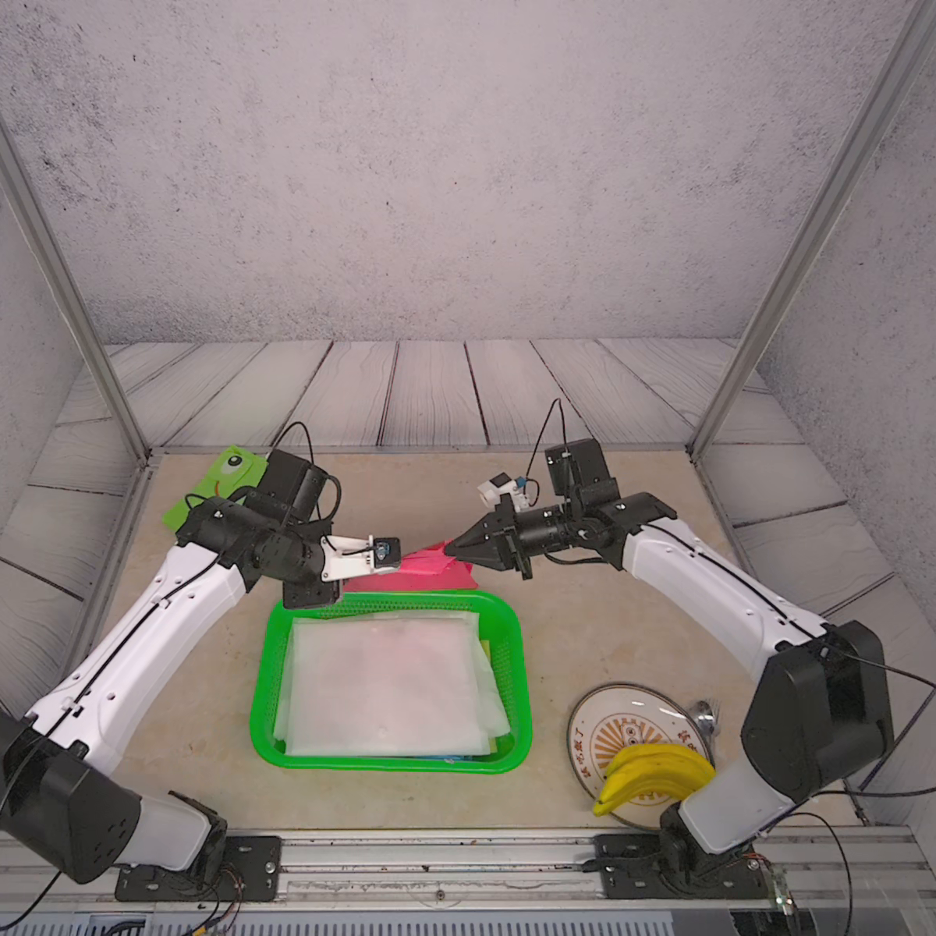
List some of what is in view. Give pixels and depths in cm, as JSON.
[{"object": "round patterned plate", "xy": [609, 720], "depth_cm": 86.5}, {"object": "yellow bananas", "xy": [640, 772], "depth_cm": 75.3}]
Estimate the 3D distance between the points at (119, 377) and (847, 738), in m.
1.180
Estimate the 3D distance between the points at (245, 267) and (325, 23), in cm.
36.0
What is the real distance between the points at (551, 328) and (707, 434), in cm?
42.9
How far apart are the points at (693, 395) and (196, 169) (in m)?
0.988
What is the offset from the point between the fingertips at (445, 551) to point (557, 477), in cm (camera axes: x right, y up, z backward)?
12.6, 9.6, 7.0
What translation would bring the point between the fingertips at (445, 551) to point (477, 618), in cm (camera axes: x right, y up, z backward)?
6.1, -11.4, -12.2
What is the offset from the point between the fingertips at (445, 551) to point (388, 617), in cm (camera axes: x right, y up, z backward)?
-7.4, -11.3, -12.9
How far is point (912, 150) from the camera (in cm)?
75.5
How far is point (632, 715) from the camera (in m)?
0.867
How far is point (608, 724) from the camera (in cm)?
86.4
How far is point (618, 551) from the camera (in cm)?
61.5
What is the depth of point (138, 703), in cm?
44.9
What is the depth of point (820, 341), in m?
0.919
